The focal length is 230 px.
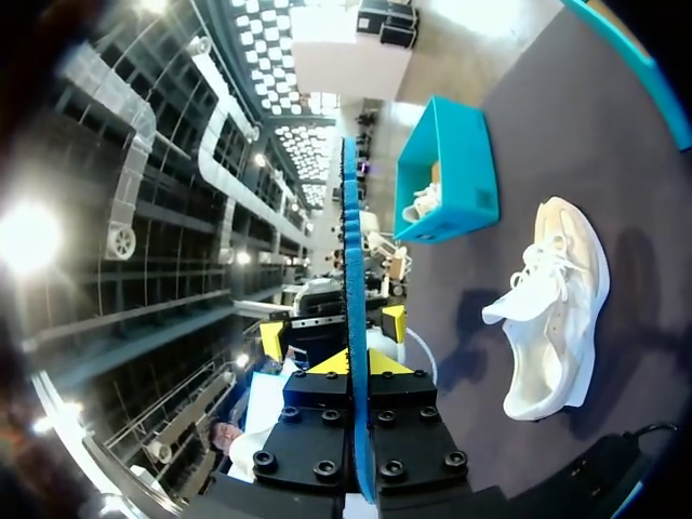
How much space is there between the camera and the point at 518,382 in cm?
20.6

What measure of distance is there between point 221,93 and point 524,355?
6.457 metres

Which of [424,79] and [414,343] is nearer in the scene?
[414,343]

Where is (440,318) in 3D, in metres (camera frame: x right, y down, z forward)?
(0.240, 0.159, 0.647)

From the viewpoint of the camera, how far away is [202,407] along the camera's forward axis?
3856 mm

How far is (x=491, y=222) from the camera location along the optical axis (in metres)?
0.421

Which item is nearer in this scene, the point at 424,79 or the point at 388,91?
the point at 424,79

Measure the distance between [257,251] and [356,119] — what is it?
17.186 feet

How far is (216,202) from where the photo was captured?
4958mm

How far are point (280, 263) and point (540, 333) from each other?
25.427 ft

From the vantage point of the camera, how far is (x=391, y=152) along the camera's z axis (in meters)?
4.692

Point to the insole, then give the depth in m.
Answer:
(350, 249), 0.072 m

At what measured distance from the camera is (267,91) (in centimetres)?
465.1

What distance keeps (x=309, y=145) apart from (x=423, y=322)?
7390 mm

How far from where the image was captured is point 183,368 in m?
3.623

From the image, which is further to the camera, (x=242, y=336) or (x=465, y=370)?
(x=242, y=336)

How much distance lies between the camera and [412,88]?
131.86 inches

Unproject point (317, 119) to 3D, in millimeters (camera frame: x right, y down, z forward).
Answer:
(-1378, -4600, 6006)
